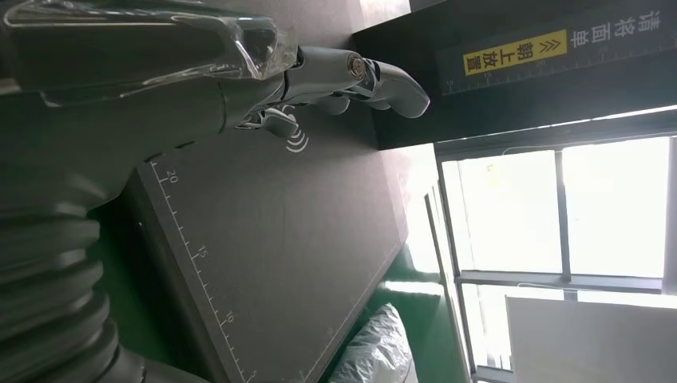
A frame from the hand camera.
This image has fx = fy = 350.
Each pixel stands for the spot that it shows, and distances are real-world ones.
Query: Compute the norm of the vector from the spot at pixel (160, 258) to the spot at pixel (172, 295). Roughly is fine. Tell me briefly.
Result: roughly 1 in
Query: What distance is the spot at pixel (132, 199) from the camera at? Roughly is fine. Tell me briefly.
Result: Maybe 7 in.
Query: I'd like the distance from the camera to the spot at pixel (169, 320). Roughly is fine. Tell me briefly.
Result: Around 8 in.
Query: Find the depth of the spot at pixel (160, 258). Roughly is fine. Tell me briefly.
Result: Roughly 8 in from the viewpoint.
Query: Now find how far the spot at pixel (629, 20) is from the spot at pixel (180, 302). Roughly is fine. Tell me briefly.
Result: roughly 17 in
